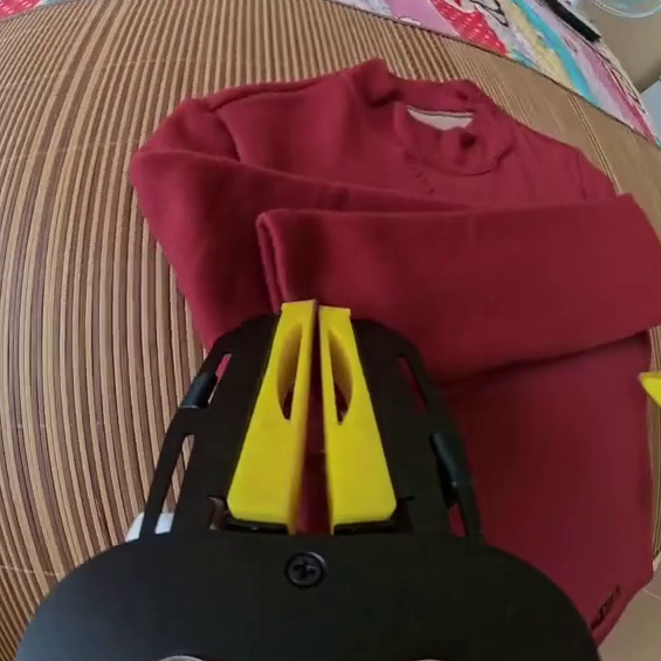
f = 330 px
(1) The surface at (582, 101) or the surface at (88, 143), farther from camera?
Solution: surface at (582, 101)
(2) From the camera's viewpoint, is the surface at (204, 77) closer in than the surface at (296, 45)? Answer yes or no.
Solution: Yes
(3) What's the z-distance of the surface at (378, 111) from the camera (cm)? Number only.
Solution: 28.9
